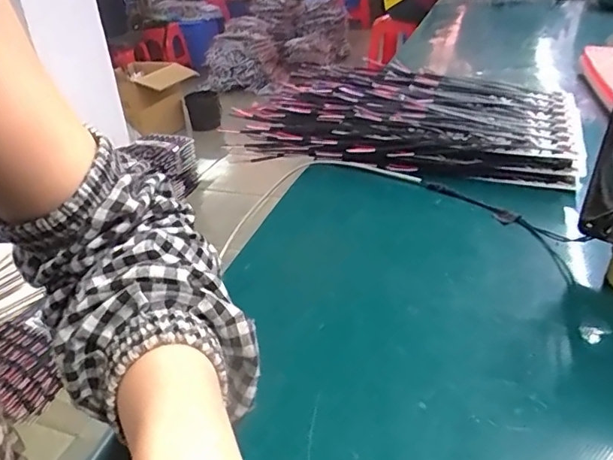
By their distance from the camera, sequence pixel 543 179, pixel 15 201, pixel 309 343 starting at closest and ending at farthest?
pixel 15 201 → pixel 309 343 → pixel 543 179

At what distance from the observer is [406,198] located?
501mm

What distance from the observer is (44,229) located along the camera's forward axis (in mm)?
255

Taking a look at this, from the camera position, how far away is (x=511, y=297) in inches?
14.39

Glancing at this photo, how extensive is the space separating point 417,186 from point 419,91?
144mm

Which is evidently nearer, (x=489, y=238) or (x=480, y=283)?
(x=480, y=283)

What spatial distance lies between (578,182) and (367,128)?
20.3cm

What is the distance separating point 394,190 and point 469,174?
0.254 feet

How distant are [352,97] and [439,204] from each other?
0.19 meters

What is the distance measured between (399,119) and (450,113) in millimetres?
54

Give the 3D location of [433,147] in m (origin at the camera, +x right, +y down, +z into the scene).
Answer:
(0.126, -0.082, 0.520)

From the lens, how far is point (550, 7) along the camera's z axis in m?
1.34

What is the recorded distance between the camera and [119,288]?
0.775ft

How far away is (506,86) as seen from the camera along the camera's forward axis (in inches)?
24.34

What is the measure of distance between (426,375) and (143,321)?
17.2 cm

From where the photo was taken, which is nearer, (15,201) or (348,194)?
(15,201)

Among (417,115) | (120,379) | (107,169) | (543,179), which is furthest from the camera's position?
(417,115)

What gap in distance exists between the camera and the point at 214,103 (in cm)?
261.6

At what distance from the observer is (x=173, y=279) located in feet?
0.79

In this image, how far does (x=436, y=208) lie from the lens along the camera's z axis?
475 mm

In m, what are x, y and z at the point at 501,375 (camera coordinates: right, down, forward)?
(0.114, 0.085, 0.309)

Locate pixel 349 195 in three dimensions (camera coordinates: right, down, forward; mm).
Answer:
(43, -35, 521)

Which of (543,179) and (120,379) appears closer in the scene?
(120,379)
